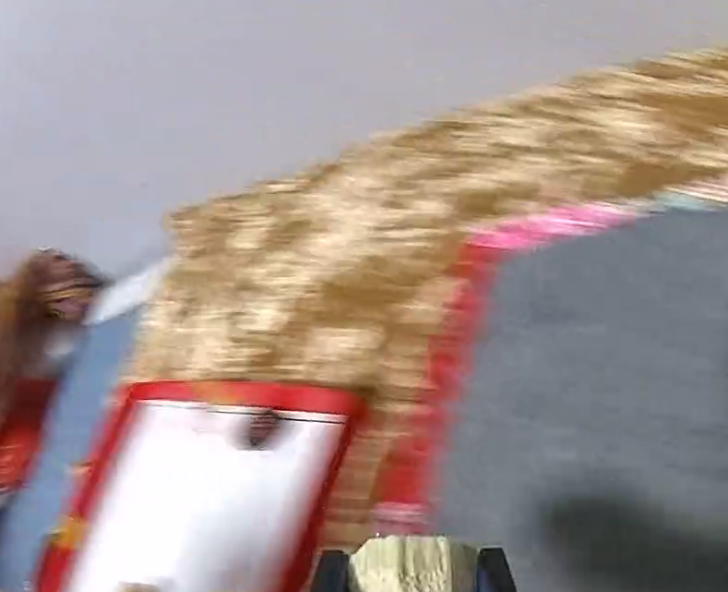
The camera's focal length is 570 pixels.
[request] How far are the surface at (56,383) and the surface at (228,313) from each other (centimetres)?
[reply] About 43.8 cm.
[request] Estimate the extra distance from the camera to the surface at (56,383) compared with the surface at (20,123). In centimetres, please.
[reply] Depth difference is 19.4 cm.
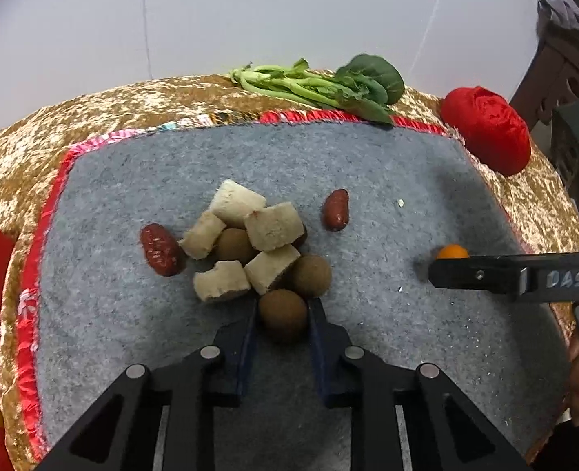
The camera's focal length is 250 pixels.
[request] How far are the surface at (427,204) and the surface at (280,266) from each other (centimetres)?
[reply] About 14.7 cm.
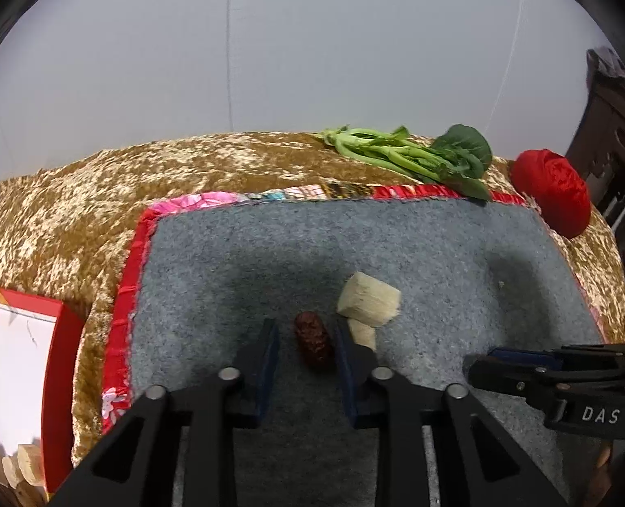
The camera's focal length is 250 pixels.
[request] How far are the surface at (380,238) and the surface at (249,159) from each other (centimetres)?
[reply] About 13.6 cm.
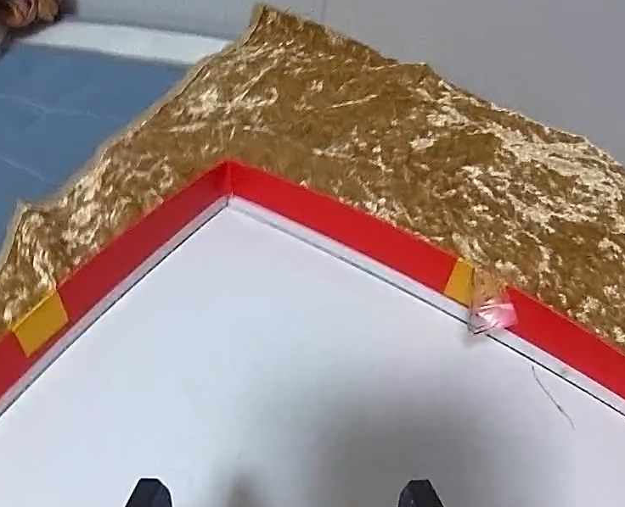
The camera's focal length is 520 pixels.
[request] How far are the surface at (117,372) and the surface at (611,401) from each other (centimetres)?
[reply] About 22.0 cm.
